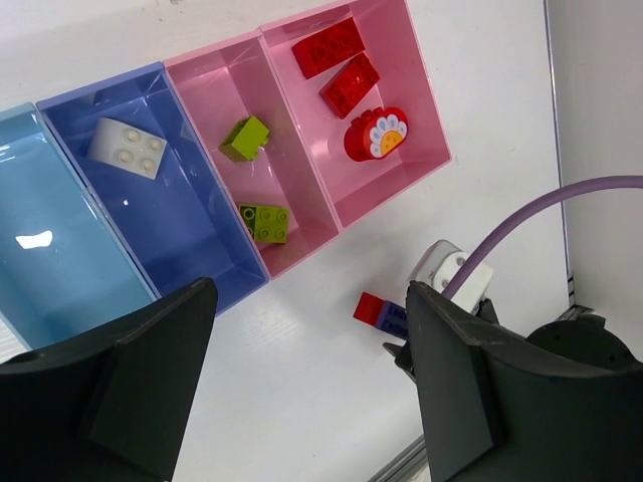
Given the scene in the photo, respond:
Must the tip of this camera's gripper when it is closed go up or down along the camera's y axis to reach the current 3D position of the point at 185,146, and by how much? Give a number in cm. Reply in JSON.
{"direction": "up", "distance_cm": 8.8}

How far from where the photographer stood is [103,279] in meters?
0.303

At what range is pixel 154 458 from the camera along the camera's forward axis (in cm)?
9.6

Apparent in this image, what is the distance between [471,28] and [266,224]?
1.222 feet

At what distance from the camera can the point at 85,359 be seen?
0.231 ft

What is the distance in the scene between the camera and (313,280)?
41.0cm

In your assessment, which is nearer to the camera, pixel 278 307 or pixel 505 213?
pixel 278 307

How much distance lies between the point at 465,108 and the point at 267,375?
399 millimetres

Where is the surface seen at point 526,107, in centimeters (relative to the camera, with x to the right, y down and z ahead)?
(29.9, -19.9, 57.0)

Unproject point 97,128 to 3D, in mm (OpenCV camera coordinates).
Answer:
(-161, -84, 281)

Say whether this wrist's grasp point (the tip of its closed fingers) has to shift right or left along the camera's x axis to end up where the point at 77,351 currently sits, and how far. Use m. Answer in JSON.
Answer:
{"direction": "left", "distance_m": 0.042}

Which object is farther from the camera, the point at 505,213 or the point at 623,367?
the point at 505,213

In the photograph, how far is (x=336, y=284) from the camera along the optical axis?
1.396 feet

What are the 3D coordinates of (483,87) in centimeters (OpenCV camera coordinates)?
(21.3, -20.5, 51.3)

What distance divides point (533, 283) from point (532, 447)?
0.655 metres

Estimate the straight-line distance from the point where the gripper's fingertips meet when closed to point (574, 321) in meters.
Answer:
0.168

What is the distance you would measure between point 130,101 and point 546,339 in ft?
1.072

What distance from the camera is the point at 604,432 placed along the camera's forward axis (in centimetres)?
4.9

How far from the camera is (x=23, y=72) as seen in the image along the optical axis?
265 millimetres

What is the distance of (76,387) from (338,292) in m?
0.369

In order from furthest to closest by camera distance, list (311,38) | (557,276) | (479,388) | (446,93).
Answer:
(557,276) > (446,93) > (311,38) > (479,388)

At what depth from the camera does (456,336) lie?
0.303 feet

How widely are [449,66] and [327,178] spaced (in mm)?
226

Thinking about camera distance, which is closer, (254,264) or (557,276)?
(254,264)

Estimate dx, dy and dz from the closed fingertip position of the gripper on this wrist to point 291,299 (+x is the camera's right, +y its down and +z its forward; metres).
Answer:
(-0.024, 0.039, 0.249)

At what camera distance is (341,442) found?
0.457 m

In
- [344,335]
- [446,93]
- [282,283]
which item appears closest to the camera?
[282,283]
